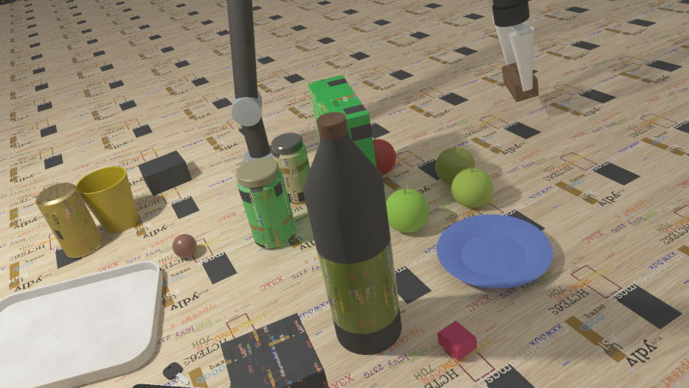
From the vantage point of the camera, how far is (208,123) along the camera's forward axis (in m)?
1.326

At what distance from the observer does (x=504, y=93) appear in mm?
1218

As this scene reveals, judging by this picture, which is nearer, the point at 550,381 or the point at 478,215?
the point at 550,381

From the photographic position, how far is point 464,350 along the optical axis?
63.5 centimetres

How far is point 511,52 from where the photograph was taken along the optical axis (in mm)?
1072

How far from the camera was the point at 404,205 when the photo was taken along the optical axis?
0.815m

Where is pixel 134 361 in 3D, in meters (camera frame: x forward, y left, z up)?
(0.697, 0.279, -0.222)

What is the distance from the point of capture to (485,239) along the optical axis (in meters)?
0.806

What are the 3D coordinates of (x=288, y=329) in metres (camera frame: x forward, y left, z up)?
(0.477, 0.051, -0.123)

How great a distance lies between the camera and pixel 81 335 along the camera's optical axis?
76.8 cm

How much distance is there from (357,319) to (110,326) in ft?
1.277

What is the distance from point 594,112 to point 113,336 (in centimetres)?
98.0

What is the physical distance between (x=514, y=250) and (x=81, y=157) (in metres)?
1.029

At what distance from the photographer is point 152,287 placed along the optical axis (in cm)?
83.2

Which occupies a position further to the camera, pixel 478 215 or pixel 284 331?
pixel 478 215

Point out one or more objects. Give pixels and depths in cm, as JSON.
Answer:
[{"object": "box", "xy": [164, 172], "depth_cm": 106.2}, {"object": "key", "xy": [174, 372], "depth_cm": 68.5}, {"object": "jar", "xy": [291, 164], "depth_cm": 91.8}, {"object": "can", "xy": [69, 219], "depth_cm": 88.9}]

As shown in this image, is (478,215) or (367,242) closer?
(367,242)

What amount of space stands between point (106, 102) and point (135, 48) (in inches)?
20.67
